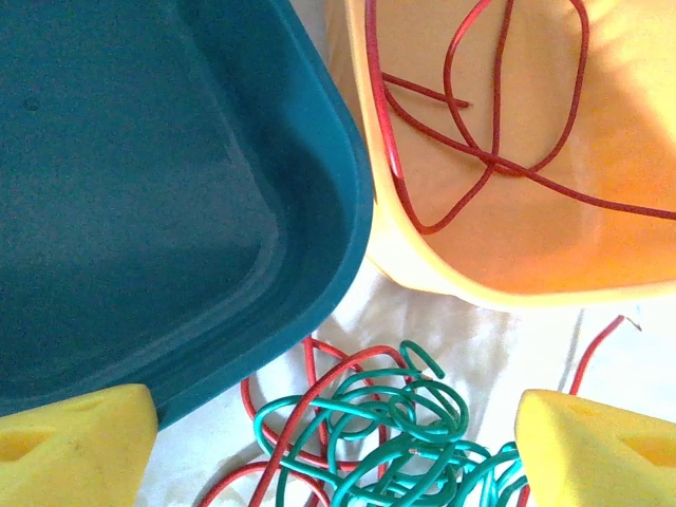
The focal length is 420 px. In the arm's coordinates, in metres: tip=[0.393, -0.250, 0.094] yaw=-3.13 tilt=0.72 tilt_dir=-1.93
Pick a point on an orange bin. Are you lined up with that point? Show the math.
Orange bin: pixel (528, 243)
Going straight down, the gripper lands at: (275, 381)
Offset right in the picture ≈ 0.123 m
Offset up in the picture ≈ 0.064 m
Picture right, in the arm's axes = (cos(yaw), sin(yaw)) = (cos(-3.13), sin(-3.13)) = (-1.000, -0.012)
Picture up, in the arm's axes = (-sin(yaw), cos(yaw)) = (0.012, -1.000)
Move = offset right · picture right + offset up · picture up = 0.123 · (-1.000, -0.012) + 0.064 · (0.012, -1.000) = (-0.122, -0.065) m
New position = tip + move = (0.393, -0.250) + (-0.122, -0.065) = (0.271, -0.315) m
Distance to move = √((-0.122)² + (-0.065)²) = 0.138 m
Lined up (within 0.02 m)? 0.138 ≥ 0.02, so no
